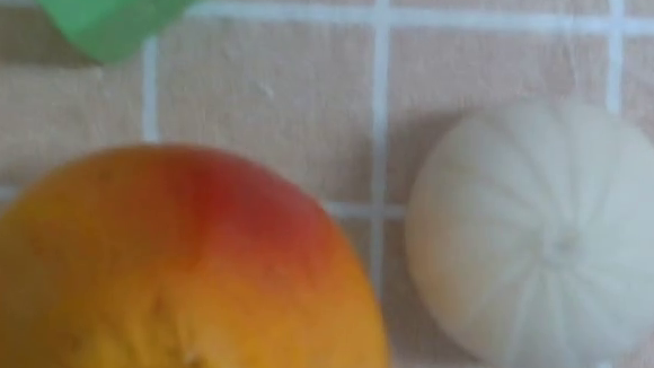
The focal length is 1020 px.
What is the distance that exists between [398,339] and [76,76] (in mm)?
88

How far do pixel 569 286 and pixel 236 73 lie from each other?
0.084 meters

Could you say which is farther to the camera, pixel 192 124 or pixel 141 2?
pixel 192 124

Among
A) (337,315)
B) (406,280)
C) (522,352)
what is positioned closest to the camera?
(337,315)

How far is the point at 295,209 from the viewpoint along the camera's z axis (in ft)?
0.546

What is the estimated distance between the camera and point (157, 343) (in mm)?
136

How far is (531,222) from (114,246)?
2.99 inches

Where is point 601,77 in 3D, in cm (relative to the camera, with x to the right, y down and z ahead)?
(5.7, -2.2, 21.6)

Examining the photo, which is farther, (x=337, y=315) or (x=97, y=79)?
(x=97, y=79)

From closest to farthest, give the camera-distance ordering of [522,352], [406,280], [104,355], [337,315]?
[104,355], [337,315], [522,352], [406,280]

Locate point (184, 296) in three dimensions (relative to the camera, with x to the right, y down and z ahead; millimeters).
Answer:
(-20, 16, 141)

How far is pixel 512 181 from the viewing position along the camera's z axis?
18.5 cm

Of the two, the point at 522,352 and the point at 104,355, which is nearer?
the point at 104,355

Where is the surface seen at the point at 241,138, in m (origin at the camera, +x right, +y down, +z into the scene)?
(-0.018, -0.010, 0.217)

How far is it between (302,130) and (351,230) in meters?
0.024

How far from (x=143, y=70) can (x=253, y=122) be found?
1.01 inches

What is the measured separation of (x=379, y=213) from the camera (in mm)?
217

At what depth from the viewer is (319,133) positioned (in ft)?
0.713

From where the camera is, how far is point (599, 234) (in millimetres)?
181

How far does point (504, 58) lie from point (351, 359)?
0.086 m

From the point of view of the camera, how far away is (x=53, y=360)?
0.139 m

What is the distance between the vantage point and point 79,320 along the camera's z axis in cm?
14.0

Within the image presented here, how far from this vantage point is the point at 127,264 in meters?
0.143
